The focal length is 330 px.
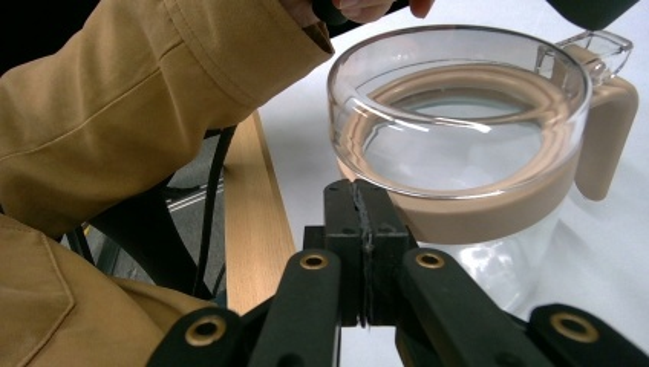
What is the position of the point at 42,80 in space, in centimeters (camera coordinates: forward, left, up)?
(21.4, 18.2, 6.7)

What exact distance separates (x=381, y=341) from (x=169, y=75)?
184 mm

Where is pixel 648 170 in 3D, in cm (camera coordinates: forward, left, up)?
(18.0, -17.7, 0.7)

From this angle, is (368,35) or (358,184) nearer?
(358,184)

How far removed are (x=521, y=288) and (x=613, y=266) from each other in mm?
42

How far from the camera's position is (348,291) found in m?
0.076

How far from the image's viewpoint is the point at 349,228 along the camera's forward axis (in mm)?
78

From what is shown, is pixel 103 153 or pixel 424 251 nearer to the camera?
pixel 424 251

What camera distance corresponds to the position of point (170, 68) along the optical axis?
188 millimetres

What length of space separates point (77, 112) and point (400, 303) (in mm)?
231

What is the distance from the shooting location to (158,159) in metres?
0.237

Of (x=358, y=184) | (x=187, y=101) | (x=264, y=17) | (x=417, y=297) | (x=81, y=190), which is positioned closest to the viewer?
(x=417, y=297)

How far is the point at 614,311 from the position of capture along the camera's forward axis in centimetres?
14.1

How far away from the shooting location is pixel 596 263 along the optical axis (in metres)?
0.156

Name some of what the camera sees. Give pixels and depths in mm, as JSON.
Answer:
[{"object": "tan sleeve", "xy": [144, 98], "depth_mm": 204}]

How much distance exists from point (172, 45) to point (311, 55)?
7.8 cm

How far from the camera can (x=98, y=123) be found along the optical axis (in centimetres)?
20.8

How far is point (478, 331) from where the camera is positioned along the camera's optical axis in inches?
1.96
